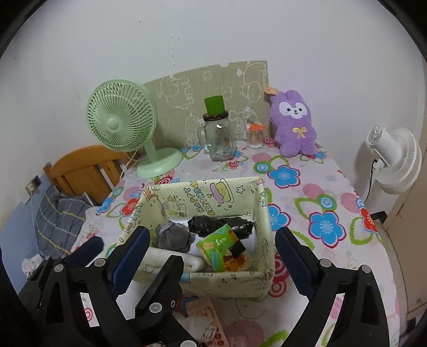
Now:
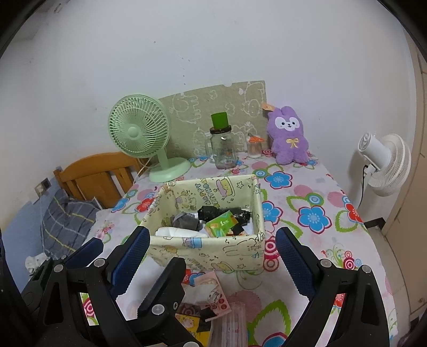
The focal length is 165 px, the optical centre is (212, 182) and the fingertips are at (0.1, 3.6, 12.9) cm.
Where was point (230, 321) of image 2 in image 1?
out of view
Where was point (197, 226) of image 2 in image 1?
[187, 240]
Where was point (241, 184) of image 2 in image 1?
[241, 189]
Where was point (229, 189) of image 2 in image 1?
[227, 195]
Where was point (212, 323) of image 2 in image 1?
out of view
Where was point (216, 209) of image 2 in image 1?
[210, 221]
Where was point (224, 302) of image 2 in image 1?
[221, 338]
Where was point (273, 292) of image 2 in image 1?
[278, 321]
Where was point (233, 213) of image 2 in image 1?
[232, 226]
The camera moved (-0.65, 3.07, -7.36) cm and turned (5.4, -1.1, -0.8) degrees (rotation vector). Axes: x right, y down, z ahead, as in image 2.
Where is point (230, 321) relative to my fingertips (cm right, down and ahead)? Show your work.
In image 1: out of view, so can't triangulate
Depth by eye ≈ 16.3 cm
Right of the camera ≈ 2.5 cm
Down from the camera ≈ 18.8 cm
Offset = (right, down, depth) − fingertips = (2.5, 18.8, 16.3) − (0.1, 3.6, 12.9) = (2.4, 15.2, 3.4) cm
Between the fingers? no
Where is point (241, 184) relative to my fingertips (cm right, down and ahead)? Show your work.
In image 1: (241, 189)
Lens distortion: small
Without the rotation = (241, 189) rotated by (-5.4, 1.1, 0.8) degrees = (244, 205)
Parallax in y = 205 − 184 = 21 px
Pixels from centre = 205 − 182 = 23 px
Depth = (focal length × move down − pixels from centre × move ahead) / parallax = (165 × 3.07 − 23 × (-7.36)) / 21 = (506.55 − (-169.28)) / 21 = 675.83 / 21 = 32.2 cm
Right of the camera = (x − centre x) × depth / focal length = (241 − 212) × 32.2 / 165 = 5.7 cm
Down from the camera = (y − centre y) × depth / focal length = (184 − 182) × 32.2 / 165 = 0.4 cm
Offset = (right, down, depth) − fingertips = (5.7, 0.4, 32.2) − (0.1, 3.6, 12.9) = (5.6, -3.2, 19.3) cm
Between the fingers? no
